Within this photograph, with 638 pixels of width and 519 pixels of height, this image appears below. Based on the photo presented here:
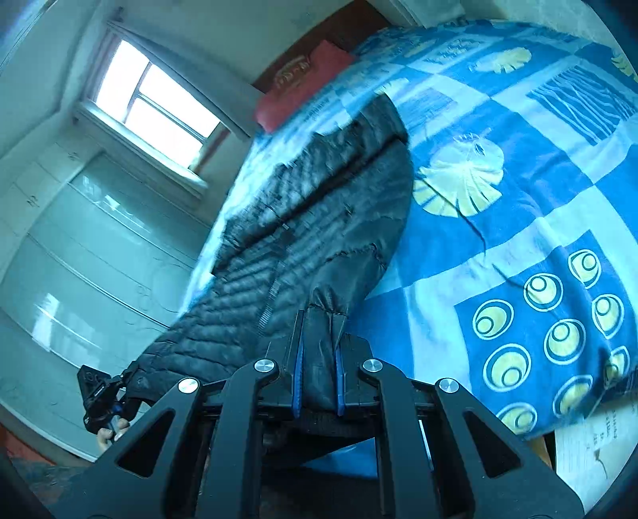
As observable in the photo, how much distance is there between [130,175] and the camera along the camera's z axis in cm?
214.5

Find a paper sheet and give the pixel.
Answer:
(590, 451)

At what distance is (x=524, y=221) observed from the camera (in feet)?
0.527

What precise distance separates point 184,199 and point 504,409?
310.6 centimetres

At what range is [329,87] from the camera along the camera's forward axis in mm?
1119

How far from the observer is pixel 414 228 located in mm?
254

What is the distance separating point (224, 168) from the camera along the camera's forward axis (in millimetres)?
2309

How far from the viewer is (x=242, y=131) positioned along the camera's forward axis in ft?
6.251

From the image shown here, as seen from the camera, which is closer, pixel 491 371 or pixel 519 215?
pixel 491 371

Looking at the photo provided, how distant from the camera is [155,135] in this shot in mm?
2043

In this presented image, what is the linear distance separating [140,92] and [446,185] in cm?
300.4

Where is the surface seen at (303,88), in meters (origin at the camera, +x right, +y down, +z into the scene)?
(-0.105, -1.127, 1.340)

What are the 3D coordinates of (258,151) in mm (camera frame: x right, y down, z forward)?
(-391, -692, 1452)

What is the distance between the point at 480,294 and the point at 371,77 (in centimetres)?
88.0

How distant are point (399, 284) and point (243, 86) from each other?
2.139 m

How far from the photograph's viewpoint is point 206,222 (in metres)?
2.873

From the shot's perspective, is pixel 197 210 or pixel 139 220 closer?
pixel 139 220

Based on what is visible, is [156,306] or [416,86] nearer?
[416,86]
